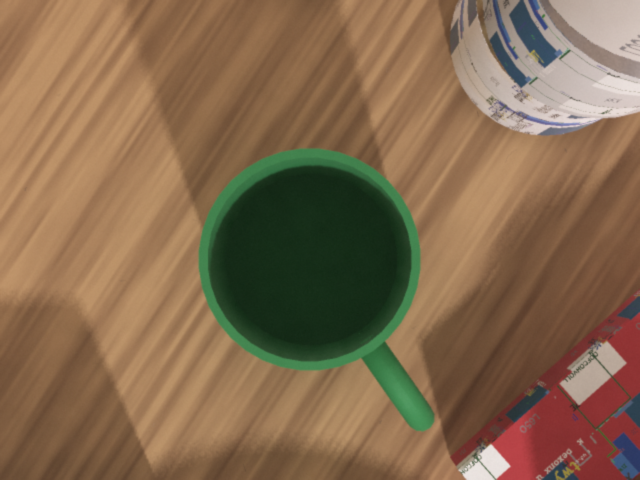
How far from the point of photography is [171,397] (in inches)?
23.95

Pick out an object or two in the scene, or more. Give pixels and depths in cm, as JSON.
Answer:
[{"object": "mug", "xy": [315, 267], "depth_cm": 60.5}]

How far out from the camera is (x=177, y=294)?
609mm

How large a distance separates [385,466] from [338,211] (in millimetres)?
101

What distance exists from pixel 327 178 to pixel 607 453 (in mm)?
148

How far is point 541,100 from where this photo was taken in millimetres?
491

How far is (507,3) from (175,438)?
24.6cm

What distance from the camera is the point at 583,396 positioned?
0.570 metres

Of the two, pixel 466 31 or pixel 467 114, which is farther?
pixel 467 114

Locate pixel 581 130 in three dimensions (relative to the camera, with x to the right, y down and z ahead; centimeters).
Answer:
(10.2, -4.3, 61.0)

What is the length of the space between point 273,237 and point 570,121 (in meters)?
0.129

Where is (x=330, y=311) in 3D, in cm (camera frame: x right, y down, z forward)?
(0.4, 2.8, 60.5)

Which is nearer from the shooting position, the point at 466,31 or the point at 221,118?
the point at 466,31

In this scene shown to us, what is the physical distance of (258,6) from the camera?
24.03 inches

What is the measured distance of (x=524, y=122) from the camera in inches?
22.52

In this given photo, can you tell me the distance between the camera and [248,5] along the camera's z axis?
0.610 m

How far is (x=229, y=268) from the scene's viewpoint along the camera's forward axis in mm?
605
